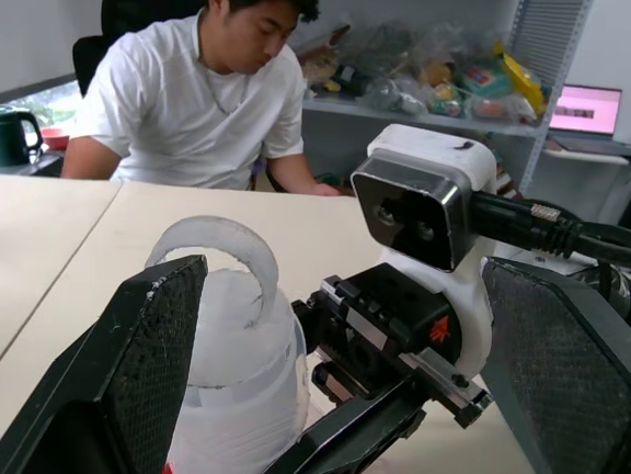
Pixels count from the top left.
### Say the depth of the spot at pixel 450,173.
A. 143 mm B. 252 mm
A

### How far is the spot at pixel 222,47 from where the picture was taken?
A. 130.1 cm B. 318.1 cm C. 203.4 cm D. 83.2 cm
D

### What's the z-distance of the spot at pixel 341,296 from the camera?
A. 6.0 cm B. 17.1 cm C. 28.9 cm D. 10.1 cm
B

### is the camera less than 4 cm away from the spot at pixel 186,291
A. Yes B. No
B

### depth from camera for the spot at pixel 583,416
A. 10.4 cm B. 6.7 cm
B

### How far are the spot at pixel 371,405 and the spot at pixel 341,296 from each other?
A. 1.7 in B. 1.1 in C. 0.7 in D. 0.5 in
A

